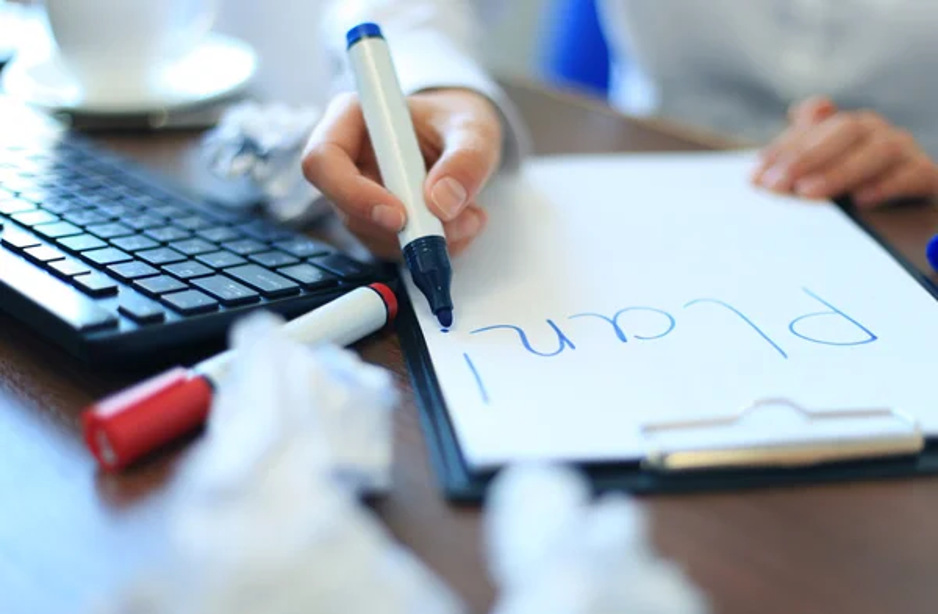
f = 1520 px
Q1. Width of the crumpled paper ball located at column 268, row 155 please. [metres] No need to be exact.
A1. ~0.06 m

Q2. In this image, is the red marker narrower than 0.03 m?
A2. yes

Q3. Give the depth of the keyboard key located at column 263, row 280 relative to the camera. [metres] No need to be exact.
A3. ~0.57 m

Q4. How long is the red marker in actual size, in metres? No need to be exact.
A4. ~0.11 m

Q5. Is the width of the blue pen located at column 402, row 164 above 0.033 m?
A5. no

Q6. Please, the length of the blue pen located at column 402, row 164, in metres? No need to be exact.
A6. ~0.13 m

